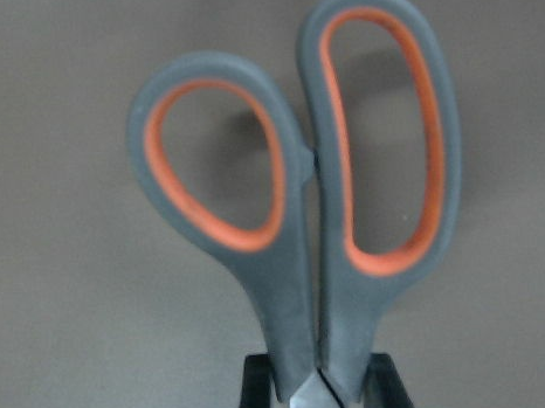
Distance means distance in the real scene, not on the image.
<question>What's the distance between the spot at (449, 185) and the spot at (540, 320)?</question>
<answer>About 0.058m.</answer>
<question>The spot at (301, 402) — depth?</question>
<answer>About 0.154m.</answer>
<question>Give me the direct distance from the spot at (443, 254) to the spot at (301, 402).</question>
<answer>About 0.060m.</answer>
<question>Checking: how far is the spot at (503, 66) from my camera right now?</question>
<answer>About 0.151m.</answer>
<question>need distance the spot at (503, 66) to the spot at (308, 394)</question>
<answer>About 0.107m.</answer>
<question>Would the spot at (308, 394) be farther from the viewpoint than the spot at (250, 325)?</question>
<answer>No.</answer>
<question>Give me the range from the camera to the spot at (449, 185).</question>
<answer>About 0.154m.</answer>
